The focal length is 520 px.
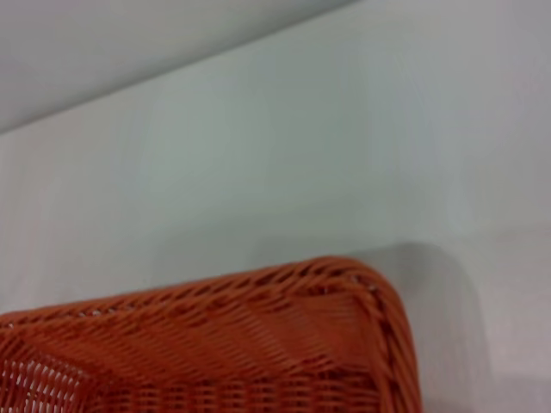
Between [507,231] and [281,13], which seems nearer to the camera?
[507,231]

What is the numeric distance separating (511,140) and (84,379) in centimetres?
30.8

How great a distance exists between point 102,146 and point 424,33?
11.69 inches

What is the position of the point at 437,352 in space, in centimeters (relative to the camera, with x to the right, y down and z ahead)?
(8.1, 7.5, 27.1)

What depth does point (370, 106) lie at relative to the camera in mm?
346

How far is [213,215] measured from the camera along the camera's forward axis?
1.247 ft

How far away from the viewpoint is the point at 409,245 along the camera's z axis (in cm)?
29.8

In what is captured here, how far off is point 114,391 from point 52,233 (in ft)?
0.579

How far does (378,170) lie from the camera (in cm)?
32.5

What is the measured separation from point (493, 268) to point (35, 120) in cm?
48.5

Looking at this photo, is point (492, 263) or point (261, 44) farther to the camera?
point (261, 44)

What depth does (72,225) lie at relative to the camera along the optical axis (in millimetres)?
456

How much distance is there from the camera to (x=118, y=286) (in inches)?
15.82

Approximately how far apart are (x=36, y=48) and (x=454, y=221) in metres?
0.378

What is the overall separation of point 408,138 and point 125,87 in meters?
0.298

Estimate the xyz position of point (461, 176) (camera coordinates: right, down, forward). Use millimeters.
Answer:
(102, -18, 298)

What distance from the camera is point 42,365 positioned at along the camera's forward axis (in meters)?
0.341

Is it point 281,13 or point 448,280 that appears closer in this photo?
point 448,280

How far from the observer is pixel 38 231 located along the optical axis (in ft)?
1.569

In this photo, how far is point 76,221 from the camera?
45.7cm

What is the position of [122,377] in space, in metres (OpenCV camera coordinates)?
(-0.104, 0.111, 0.344)
